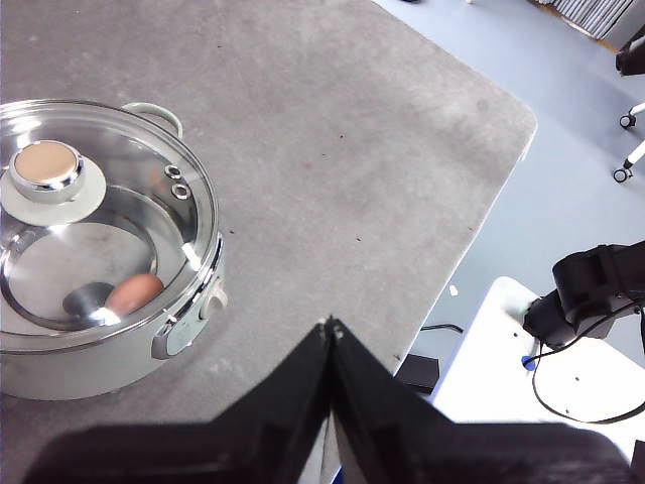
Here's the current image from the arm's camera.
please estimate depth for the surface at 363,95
77.6 cm
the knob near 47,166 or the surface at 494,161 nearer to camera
the knob near 47,166
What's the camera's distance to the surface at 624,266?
45.9 cm
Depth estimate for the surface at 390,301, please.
57.4 cm
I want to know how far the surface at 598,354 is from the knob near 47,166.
63.8 cm
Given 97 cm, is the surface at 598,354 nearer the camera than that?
yes
